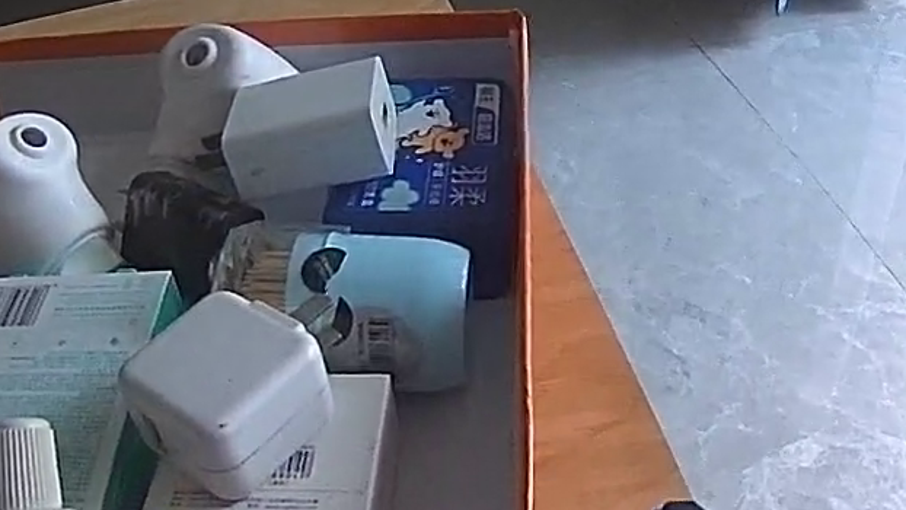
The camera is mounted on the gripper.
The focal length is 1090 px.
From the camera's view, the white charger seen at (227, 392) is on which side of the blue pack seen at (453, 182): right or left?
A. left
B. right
A
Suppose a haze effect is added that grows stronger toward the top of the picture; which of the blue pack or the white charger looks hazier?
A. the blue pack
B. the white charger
A
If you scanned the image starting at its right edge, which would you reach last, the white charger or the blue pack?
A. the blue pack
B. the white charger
B
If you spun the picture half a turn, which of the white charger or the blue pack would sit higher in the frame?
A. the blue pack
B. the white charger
B
